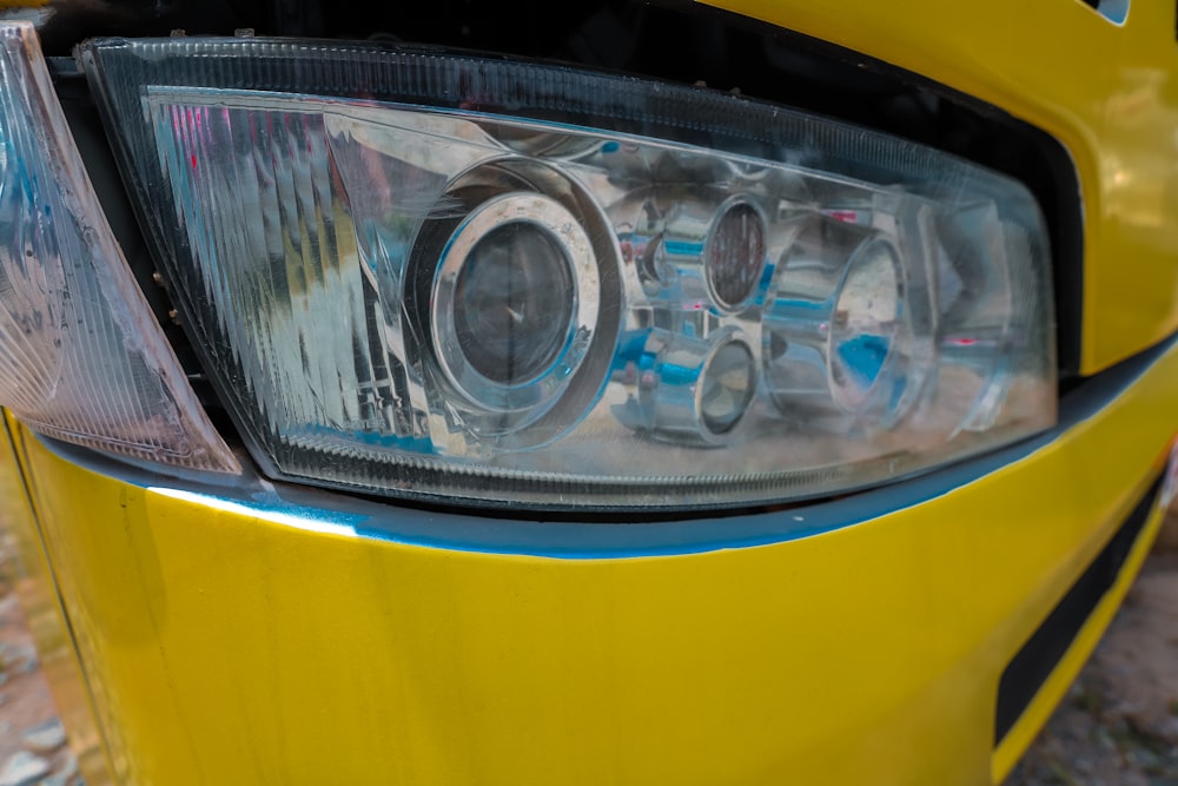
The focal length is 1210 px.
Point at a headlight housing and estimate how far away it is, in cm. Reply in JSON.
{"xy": [569, 279], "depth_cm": 78.7}
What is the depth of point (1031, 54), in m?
0.983
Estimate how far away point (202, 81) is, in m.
0.693
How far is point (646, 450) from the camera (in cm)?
83.4
